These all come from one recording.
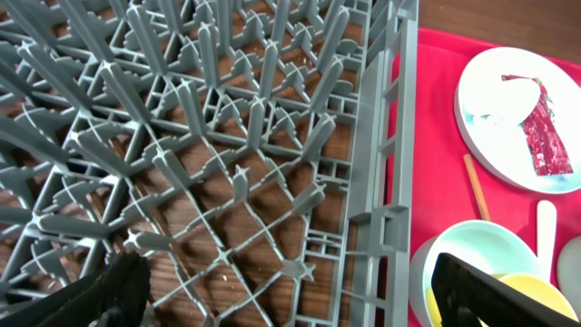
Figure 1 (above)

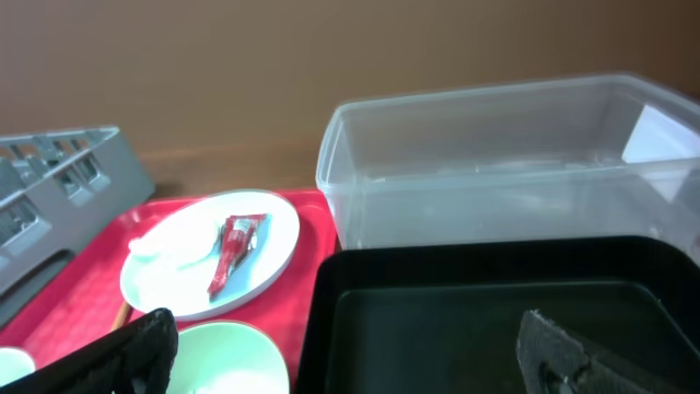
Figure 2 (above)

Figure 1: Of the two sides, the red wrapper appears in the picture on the right.
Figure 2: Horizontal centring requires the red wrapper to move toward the right.
